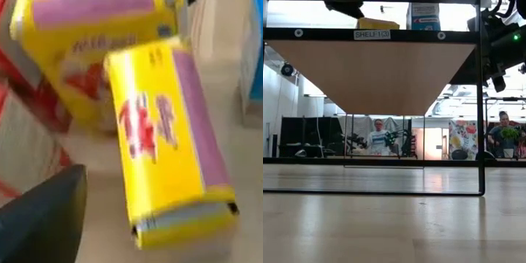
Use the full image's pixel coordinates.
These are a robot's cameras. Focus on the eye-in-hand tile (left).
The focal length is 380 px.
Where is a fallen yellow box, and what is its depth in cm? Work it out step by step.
Pixel: (167, 145)
Edges: (145, 43), (188, 238)
Size in pixels = √((188 − 145)² + (238 − 43)²) = 200 px
True size ≈ 7.6 cm
Depth = focal length × true size / size in pixels = 380 × 7.6 / 200 = 14.4 cm
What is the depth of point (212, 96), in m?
0.28
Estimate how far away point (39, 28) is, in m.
0.17
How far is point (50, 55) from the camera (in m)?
0.19
